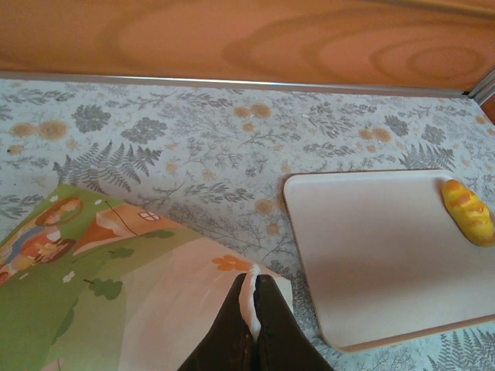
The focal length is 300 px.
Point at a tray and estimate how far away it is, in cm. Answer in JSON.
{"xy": [371, 255], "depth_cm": 46.7}
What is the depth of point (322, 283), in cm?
42.6
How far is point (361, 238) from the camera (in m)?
0.479
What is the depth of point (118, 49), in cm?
53.9
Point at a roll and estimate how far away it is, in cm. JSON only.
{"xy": [467, 212], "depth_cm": 51.7}
